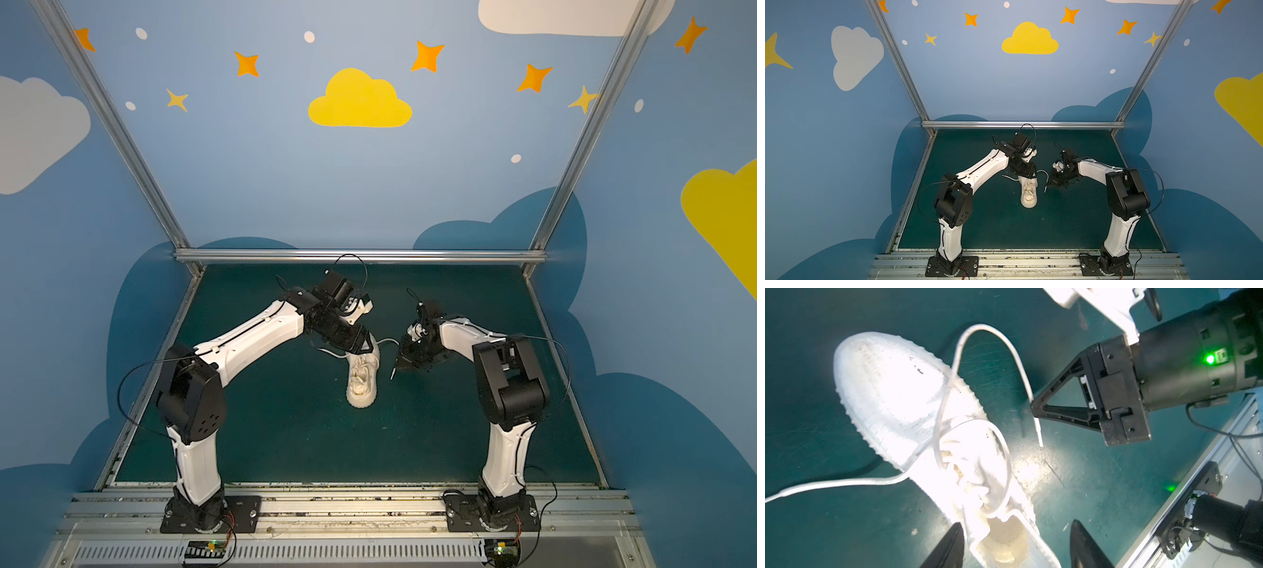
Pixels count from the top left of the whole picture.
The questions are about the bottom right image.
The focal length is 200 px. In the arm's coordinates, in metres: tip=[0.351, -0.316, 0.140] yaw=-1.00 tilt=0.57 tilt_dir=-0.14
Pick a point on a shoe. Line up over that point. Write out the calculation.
Shoe: at (897, 388)
Going straight down, the gripper lands at: (979, 473)
Error right in the picture ≈ -0.061 m
Error up in the picture ≈ 0.066 m
Picture right, in the arm's axes = (cos(yaw), sin(yaw)) = (cos(-1.00), sin(-1.00)) = (0.540, -0.841)
Picture up, in the arm's axes = (-sin(yaw), cos(yaw)) = (0.841, 0.540)
Move = error right · picture right + error up · picture up = -0.061 · (0.540, -0.841) + 0.066 · (0.841, 0.540) = (0.023, 0.087) m
Target = tip + move = (0.351, -0.316) + (0.023, 0.087) = (0.374, -0.229) m
Length of the move = √(0.023² + 0.087²) = 0.090 m
Lined up to begin with (within 0.02 m)? 0.090 ≥ 0.02, so no
